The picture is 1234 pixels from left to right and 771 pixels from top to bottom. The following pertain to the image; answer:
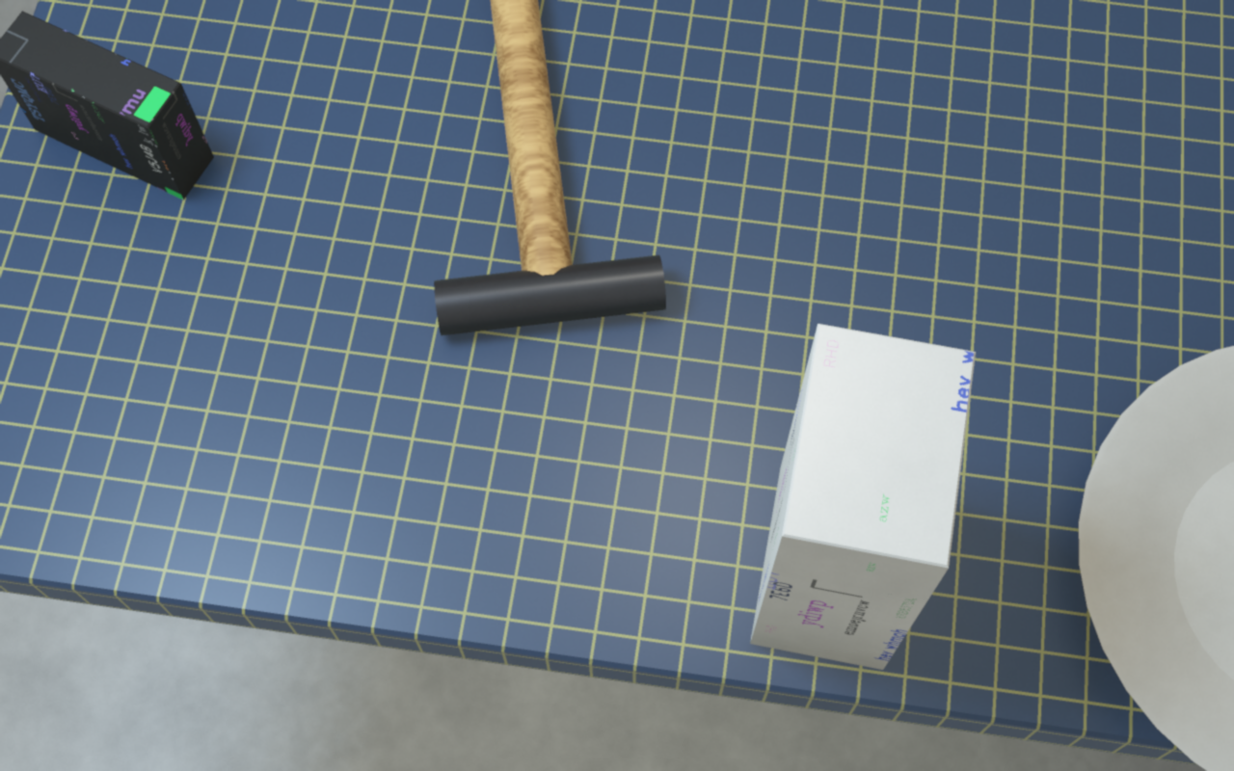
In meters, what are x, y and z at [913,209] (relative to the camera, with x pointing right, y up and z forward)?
(0.150, 0.089, 0.815)

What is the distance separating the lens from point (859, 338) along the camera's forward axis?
611 millimetres

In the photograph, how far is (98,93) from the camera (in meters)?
0.763

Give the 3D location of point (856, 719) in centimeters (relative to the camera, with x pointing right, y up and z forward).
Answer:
(20.8, -29.0, 139.7)

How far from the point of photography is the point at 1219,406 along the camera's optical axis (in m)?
0.758

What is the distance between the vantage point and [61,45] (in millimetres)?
773

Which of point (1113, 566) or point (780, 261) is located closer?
point (1113, 566)

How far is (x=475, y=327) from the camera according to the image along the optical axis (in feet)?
2.538

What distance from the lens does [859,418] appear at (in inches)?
23.55

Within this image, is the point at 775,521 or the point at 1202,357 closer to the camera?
the point at 775,521

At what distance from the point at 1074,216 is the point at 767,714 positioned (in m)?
0.701

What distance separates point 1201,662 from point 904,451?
0.726ft

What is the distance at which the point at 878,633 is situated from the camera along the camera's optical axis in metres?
0.670

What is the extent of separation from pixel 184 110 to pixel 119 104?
3.2 centimetres

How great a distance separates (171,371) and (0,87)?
1.016 m

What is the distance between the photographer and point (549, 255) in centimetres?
77.7

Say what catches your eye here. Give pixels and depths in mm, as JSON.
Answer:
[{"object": "hammer", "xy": [540, 213], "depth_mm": 786}]

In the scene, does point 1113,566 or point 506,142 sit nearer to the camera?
point 1113,566
